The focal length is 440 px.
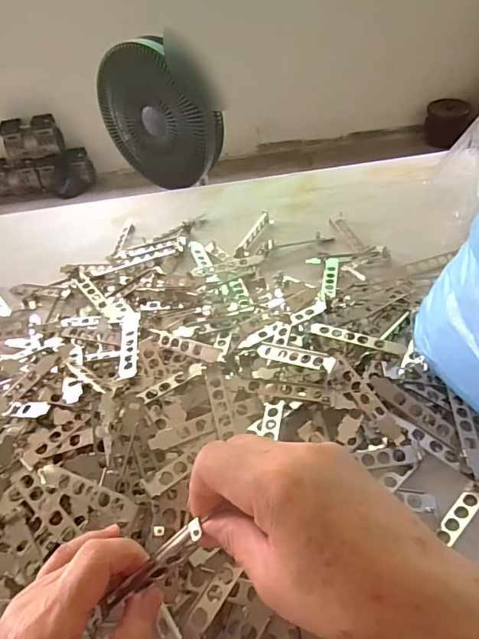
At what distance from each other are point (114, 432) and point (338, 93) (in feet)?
7.73

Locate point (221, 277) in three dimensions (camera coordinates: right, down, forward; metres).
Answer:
(-0.026, -0.061, 0.638)

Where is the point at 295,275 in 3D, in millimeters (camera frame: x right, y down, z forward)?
(82, -64, 639)

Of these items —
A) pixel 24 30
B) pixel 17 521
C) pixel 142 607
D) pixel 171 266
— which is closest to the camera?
pixel 142 607

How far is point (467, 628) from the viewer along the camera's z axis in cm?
17.9

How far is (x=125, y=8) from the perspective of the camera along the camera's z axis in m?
2.01

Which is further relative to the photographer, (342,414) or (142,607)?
(342,414)

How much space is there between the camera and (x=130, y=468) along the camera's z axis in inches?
16.32

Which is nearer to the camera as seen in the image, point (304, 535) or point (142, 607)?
point (304, 535)

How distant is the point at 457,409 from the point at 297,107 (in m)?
2.26

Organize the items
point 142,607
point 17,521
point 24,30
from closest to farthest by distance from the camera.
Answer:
point 142,607 → point 17,521 → point 24,30

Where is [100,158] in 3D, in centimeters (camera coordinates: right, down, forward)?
(-74.9, -86.9, 235.5)

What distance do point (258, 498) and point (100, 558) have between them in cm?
11.4

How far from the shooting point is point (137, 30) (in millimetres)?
2078

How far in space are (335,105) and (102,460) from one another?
7.833 feet

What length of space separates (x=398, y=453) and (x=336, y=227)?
1.275 feet

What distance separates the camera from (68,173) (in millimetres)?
2226

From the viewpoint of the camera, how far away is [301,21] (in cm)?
212.5

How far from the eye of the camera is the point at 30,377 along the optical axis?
491 millimetres

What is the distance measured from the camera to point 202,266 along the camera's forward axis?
2.168 feet

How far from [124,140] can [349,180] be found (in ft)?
1.99

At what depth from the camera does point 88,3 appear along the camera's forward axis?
6.491 feet
